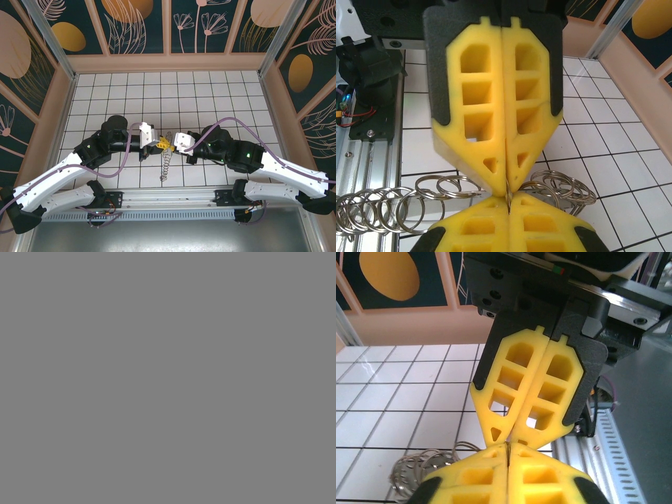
* **end effector to the metal rail seen at column 368, row 158 axial (cm):** 23.2
* **the metal rail seen at column 368, row 158 offset left or right (cm):** left: 24.3
